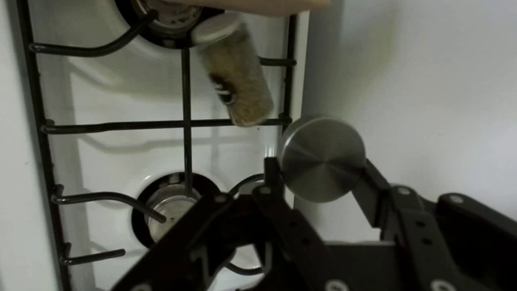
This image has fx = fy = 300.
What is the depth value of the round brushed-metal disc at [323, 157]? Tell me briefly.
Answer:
The round brushed-metal disc at [323, 157] appears at a camera distance of 151 millimetres.
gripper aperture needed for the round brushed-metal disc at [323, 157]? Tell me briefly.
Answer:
The span of the round brushed-metal disc at [323, 157] from edge to edge is 44 millimetres.
